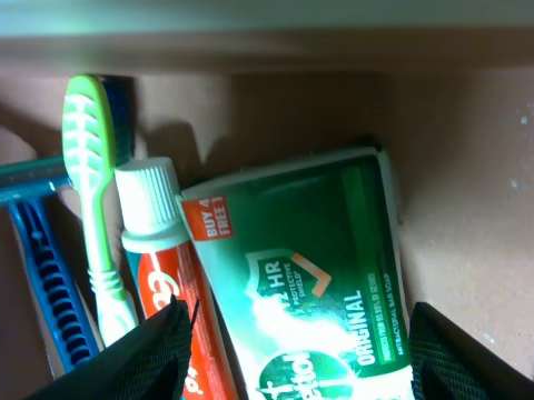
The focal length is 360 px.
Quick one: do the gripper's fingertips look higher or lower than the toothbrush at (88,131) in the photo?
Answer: lower
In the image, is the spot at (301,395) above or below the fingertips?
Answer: below
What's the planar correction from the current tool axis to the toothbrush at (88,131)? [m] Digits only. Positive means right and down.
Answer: [-0.056, -0.048]
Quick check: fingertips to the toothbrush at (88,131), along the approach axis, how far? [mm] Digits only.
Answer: 22
